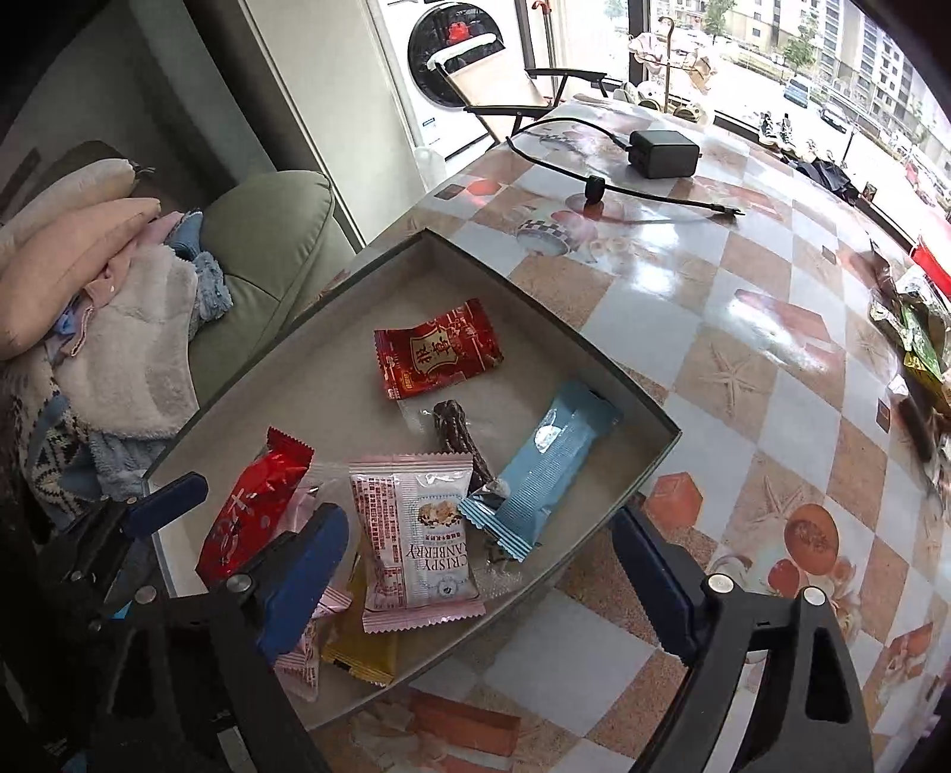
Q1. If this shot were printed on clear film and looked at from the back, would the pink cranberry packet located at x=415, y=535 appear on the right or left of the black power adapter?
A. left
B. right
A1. B. right

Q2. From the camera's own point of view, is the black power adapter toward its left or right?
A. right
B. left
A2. A. right

